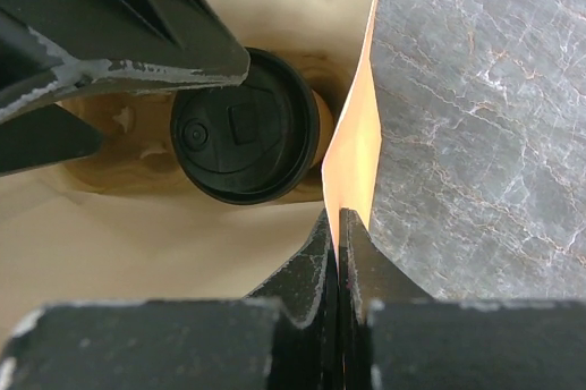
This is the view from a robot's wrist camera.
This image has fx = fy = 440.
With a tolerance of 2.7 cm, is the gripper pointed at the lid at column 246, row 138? Nope.
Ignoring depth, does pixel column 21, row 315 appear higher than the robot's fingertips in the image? Nope.
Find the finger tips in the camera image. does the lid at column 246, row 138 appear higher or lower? Higher.
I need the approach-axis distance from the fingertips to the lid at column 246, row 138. 0.078 m.
